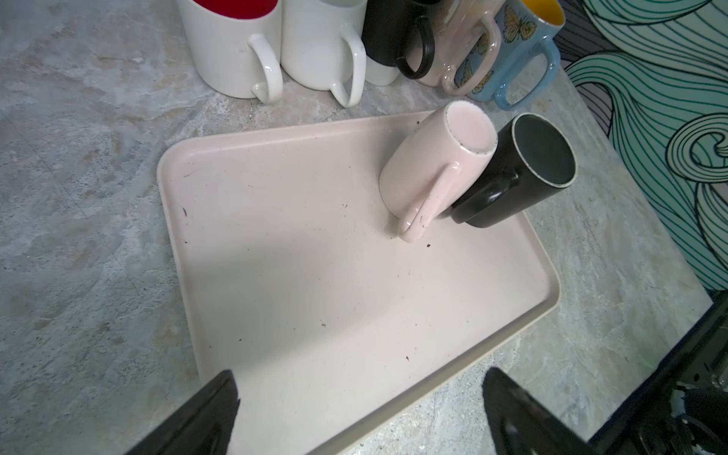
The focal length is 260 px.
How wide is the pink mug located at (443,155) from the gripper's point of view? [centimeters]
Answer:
about 7 cm
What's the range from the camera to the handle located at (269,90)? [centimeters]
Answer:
about 23 cm
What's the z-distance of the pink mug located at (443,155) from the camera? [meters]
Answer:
about 0.20 m
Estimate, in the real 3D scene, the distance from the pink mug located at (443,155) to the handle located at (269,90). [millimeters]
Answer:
about 165 mm
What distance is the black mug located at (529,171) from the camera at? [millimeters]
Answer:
about 225 mm
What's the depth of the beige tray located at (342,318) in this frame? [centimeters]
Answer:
about 23 cm
